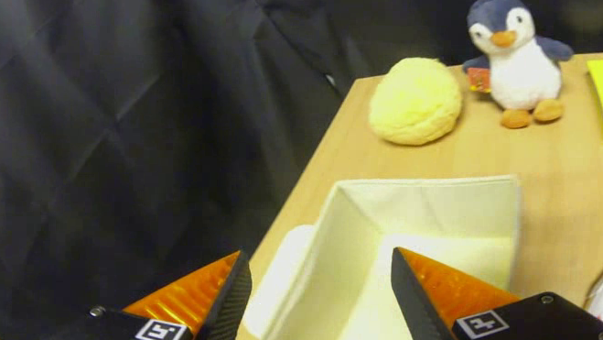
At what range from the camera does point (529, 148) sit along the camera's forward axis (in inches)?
13.74

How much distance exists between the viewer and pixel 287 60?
894 millimetres

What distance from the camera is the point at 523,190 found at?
1.067 ft

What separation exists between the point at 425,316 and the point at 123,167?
32.46 inches

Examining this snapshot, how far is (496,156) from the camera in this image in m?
0.380

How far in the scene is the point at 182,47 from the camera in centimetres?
76.8

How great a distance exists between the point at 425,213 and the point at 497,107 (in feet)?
0.958

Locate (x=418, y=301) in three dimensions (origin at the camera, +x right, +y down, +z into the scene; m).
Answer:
(0.043, 0.059, 0.098)

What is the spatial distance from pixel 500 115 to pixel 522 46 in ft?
0.476

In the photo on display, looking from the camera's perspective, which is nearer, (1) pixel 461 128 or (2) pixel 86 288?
(1) pixel 461 128

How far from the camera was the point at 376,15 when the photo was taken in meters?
0.670

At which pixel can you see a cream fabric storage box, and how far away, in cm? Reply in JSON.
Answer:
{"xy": [351, 232], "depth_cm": 32.9}

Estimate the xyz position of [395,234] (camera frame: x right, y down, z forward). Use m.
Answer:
(0.120, 0.098, 0.370)

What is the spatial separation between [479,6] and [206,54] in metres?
0.762

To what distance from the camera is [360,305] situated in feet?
1.130

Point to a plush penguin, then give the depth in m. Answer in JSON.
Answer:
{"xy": [516, 61], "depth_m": 0.320}

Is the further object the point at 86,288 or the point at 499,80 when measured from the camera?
the point at 86,288

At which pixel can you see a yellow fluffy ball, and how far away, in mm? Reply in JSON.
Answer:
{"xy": [415, 101], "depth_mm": 414}

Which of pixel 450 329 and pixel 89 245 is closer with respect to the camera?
pixel 450 329

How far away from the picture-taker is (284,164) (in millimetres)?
1032

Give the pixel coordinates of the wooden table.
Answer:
(587, 185)
